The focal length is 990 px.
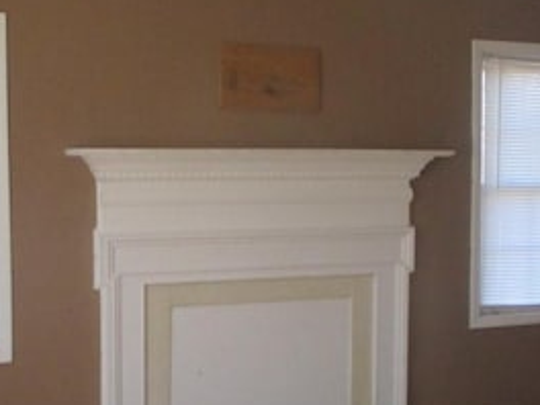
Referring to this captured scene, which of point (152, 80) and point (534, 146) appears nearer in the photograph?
point (152, 80)

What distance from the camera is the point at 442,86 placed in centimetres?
499

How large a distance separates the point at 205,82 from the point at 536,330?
226 centimetres

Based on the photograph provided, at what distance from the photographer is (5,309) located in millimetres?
4126

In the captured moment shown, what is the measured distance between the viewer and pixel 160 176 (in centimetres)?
430

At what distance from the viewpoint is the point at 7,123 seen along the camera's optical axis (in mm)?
4097

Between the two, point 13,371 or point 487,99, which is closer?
point 13,371

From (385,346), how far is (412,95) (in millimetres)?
1250

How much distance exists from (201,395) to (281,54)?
5.33ft

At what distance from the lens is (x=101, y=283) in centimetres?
427

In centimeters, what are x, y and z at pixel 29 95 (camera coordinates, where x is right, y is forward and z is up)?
(-102, 414, 45)

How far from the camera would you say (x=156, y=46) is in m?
4.37

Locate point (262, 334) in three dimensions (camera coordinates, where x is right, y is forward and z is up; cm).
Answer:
(-4, 462, -62)

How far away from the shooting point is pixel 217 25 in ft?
14.7

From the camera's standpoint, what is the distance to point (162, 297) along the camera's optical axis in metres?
4.42

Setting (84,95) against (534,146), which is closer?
(84,95)

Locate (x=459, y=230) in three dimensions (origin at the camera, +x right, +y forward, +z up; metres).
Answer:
(0.96, 5.07, -0.14)

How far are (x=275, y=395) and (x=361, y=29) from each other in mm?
1802

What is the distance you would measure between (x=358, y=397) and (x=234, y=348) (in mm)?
732

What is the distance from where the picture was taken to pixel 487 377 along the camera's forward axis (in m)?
5.18

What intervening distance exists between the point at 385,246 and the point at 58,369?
169cm
